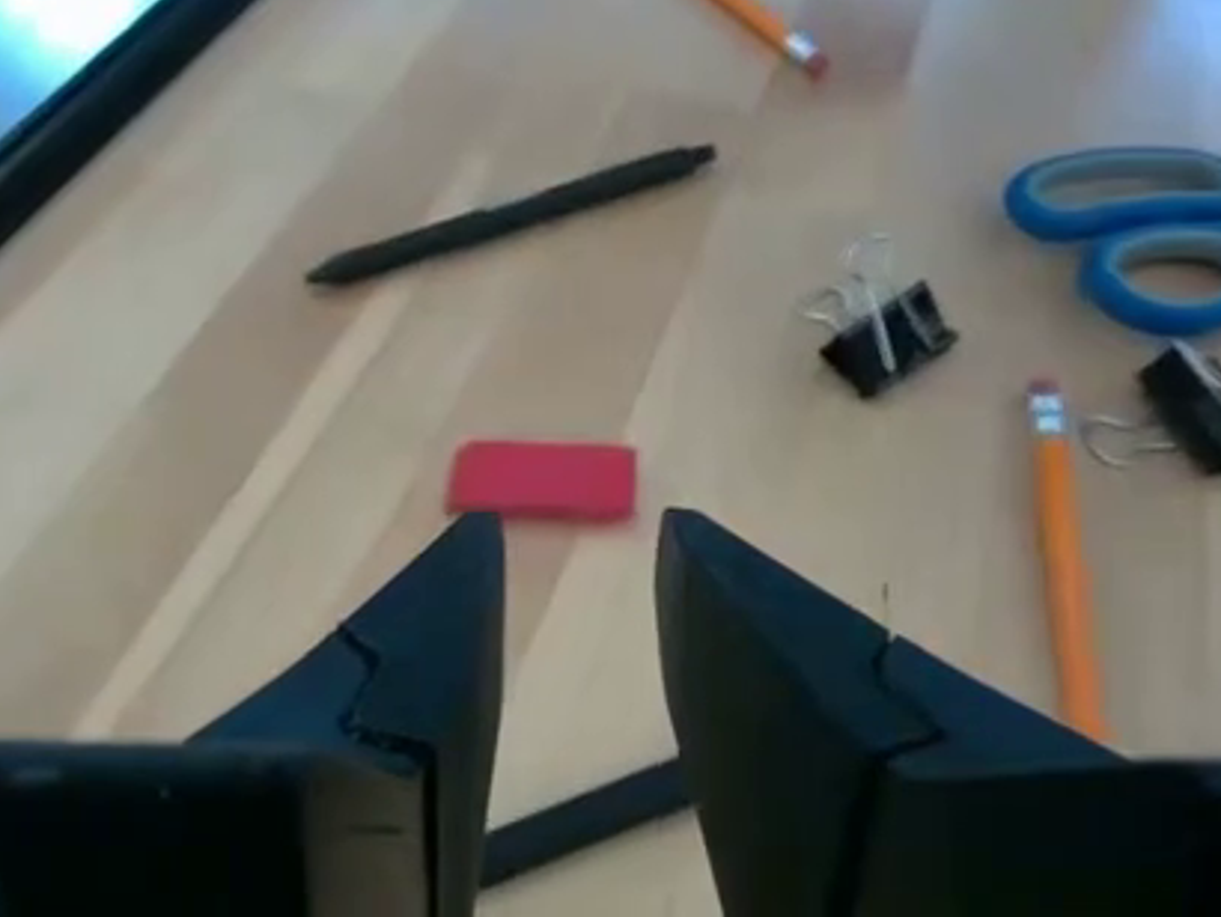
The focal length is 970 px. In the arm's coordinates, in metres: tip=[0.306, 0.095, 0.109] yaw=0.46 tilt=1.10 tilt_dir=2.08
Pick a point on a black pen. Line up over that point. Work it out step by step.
Black pen: at (564, 820)
Where the gripper would land: (581, 873)
Offset right in the image: about -0.003 m
Offset up in the image: about 0.009 m
Image right, in the arm's axes = (cos(yaw), sin(yaw)) = (cos(0.46), sin(0.46)) = (0.896, 0.444)
Image up, in the arm's axes = (-sin(yaw), cos(yaw)) = (-0.444, 0.896)
Move = offset right * image right + offset up * image up = -0.003 * (0.896, 0.444) + 0.009 * (-0.444, 0.896) = (-0.007, 0.007) m
New position = tip + move = (0.306, 0.095) + (-0.007, 0.007) = (0.299, 0.102) m
Distance to move = sqrt((-0.007)^2 + 0.007^2) = 0.010 m
Lined up before the move (within 0.02 m)? 0.010 < 0.02, so yes
